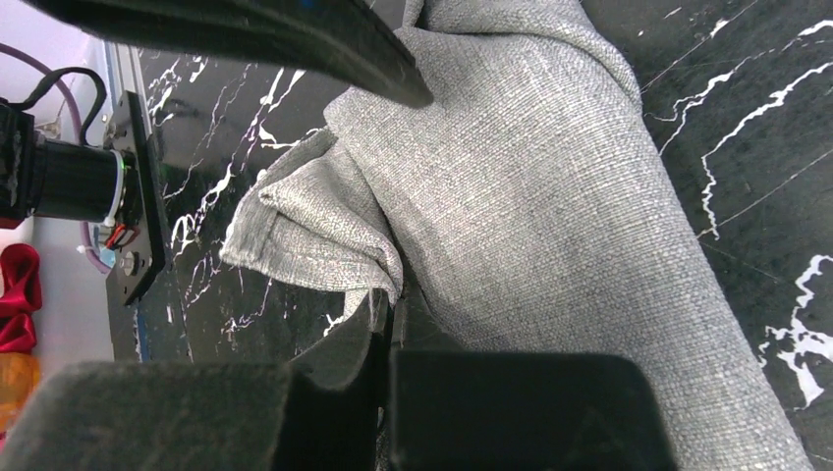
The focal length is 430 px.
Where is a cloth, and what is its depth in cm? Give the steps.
Position in the image: (22, 301)
Edges: (21, 243), (21, 352)
Apparent span = 352 - 243 = 109 px
Actual span ≈ 14.5 cm
Depth = focal length · actual span / apparent span = 430 · 14.5 / 109 = 57.2 cm
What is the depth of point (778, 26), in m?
0.100
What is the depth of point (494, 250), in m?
0.122
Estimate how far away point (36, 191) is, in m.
0.306
